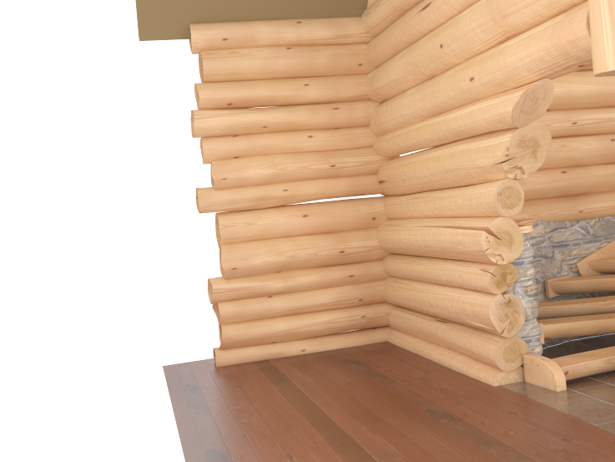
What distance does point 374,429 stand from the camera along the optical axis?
6.16m

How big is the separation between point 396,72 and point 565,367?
13.0 feet

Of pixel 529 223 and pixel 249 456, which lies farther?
pixel 529 223

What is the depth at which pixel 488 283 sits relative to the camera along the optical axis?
7041 millimetres

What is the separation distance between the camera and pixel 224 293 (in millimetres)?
9564

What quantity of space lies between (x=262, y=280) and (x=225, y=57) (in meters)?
2.89

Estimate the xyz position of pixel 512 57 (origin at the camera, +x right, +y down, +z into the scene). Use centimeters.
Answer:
(173, -146, 617)

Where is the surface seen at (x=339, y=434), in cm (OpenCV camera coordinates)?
(26, 169, 614)

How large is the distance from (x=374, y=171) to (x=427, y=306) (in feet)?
7.40

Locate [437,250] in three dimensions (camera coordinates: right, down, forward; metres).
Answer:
(1.43, 0.21, 8.08)

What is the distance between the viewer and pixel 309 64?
970 centimetres

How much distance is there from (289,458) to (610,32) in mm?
3833

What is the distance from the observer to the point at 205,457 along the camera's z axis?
595cm

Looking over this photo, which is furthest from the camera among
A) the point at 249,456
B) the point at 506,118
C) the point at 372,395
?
the point at 372,395

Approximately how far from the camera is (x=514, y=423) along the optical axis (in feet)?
19.3

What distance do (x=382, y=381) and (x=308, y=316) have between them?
223 cm

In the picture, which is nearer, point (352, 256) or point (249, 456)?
point (249, 456)

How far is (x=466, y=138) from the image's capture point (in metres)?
7.64

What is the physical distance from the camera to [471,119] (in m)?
7.09

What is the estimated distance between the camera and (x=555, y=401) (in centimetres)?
637

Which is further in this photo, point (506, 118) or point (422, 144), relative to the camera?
point (422, 144)

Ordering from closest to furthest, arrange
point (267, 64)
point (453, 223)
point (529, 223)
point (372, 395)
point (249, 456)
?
1. point (249, 456)
2. point (372, 395)
3. point (453, 223)
4. point (529, 223)
5. point (267, 64)

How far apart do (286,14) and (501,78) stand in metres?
4.06
